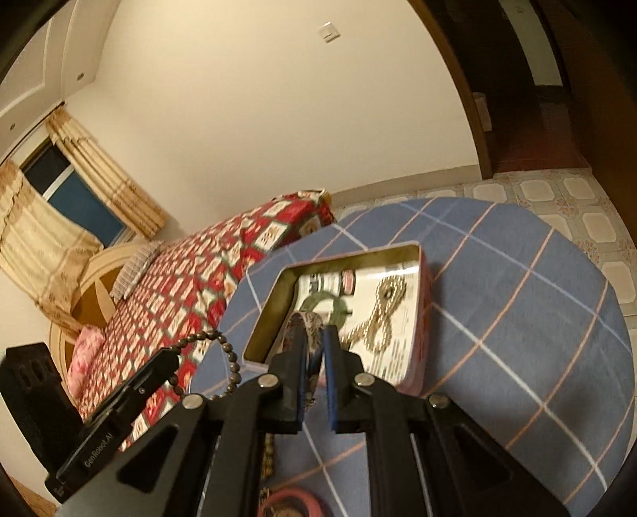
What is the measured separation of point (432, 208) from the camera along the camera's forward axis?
30.0 cm

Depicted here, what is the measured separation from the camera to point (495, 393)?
0.443 feet

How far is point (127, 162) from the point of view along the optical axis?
165.7 centimetres

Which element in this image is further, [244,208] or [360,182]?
[244,208]

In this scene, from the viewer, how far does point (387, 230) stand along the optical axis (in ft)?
1.08

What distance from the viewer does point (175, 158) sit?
1.83m

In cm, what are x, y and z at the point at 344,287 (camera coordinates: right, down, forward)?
(4.3, 2.0, 31.3)

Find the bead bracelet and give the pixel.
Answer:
(228, 354)

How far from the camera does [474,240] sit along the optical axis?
0.23 meters

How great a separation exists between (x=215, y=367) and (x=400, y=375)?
28.7cm

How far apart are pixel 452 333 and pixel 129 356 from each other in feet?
3.20

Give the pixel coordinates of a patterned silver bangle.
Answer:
(302,318)

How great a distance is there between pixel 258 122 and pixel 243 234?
1.11 m

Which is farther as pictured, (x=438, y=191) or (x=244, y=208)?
(x=244, y=208)

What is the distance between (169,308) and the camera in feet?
2.26

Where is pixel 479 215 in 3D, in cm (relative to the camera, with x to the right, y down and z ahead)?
(20.7, -6.9, 24.3)

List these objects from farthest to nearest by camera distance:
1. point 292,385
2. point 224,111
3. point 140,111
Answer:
1. point 140,111
2. point 224,111
3. point 292,385

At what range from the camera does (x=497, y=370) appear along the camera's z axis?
0.479ft

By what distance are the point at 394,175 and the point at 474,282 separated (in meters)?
1.31

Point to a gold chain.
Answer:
[378,318]
